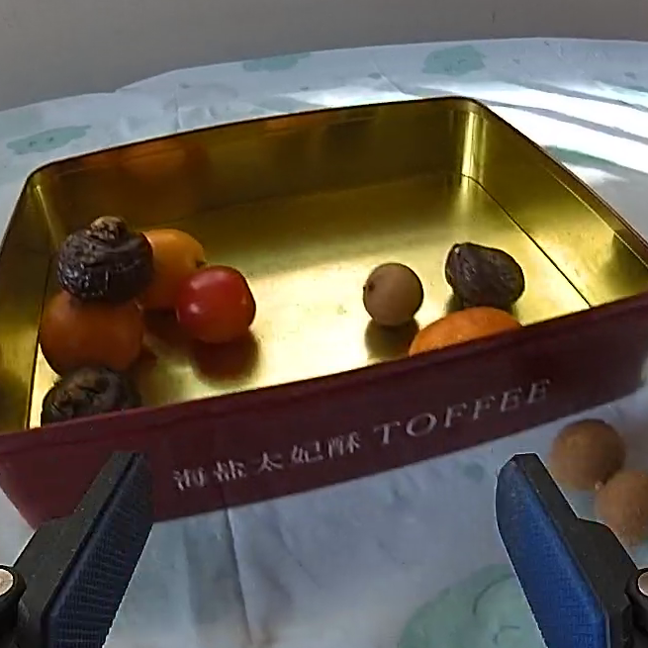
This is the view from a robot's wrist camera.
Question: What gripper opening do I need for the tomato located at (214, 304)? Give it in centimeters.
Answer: Around 3.1 cm, I'd say.

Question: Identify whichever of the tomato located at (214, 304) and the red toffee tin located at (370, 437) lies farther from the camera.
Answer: The tomato is more distant.

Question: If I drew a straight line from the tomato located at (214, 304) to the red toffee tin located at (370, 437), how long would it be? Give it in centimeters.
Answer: Roughly 8.5 cm.

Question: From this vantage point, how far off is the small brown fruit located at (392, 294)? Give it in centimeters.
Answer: Approximately 23.5 cm.

